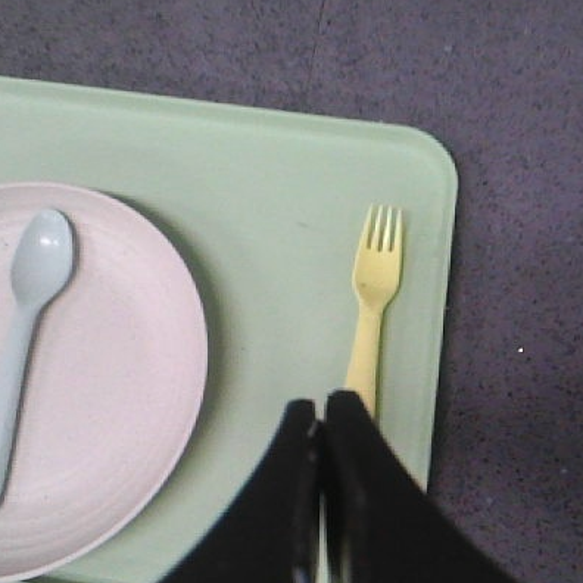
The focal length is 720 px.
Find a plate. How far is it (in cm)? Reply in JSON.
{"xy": [115, 379], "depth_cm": 37.3}
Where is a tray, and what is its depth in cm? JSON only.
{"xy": [259, 195], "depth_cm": 41.3}
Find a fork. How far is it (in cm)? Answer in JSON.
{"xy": [377, 268], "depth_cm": 39.2}
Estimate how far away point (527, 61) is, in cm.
44.3
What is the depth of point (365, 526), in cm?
7.6
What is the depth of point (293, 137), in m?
0.424
